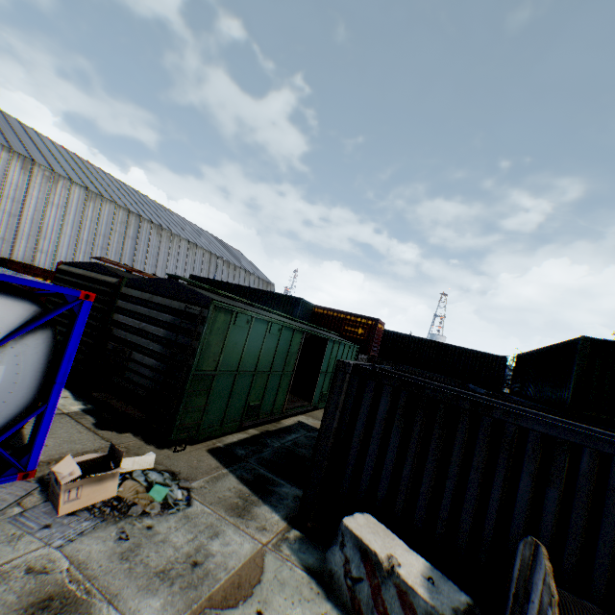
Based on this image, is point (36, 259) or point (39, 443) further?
point (36, 259)

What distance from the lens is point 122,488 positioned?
5.16 m

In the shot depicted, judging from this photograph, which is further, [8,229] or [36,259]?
[36,259]

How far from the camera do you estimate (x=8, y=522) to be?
12.8 ft

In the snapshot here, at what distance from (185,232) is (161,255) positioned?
8.63 meters

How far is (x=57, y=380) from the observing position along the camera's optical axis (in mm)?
4879

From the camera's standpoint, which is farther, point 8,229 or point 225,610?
point 8,229

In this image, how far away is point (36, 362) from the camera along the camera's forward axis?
185 inches

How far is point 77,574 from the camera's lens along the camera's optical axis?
348 cm

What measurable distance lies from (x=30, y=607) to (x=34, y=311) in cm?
356

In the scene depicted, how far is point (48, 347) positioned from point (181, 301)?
9.48 ft

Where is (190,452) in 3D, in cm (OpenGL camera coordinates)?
(-269, -333, -708)

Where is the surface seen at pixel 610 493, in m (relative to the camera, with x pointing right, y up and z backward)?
(3.84, -2.35, -3.89)

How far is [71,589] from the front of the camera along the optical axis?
10.8 ft

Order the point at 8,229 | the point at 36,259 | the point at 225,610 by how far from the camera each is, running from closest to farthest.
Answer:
the point at 225,610
the point at 8,229
the point at 36,259

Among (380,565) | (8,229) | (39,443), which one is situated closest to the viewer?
(380,565)

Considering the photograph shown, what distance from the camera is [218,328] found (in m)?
7.34

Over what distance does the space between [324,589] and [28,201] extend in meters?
33.9

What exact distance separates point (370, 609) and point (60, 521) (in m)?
4.21

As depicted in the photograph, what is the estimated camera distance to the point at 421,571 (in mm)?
3775

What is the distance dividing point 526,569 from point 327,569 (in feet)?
8.24

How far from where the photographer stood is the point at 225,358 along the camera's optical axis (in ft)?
25.5

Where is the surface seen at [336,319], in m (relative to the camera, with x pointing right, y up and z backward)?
(2.40, -0.98, -25.14)
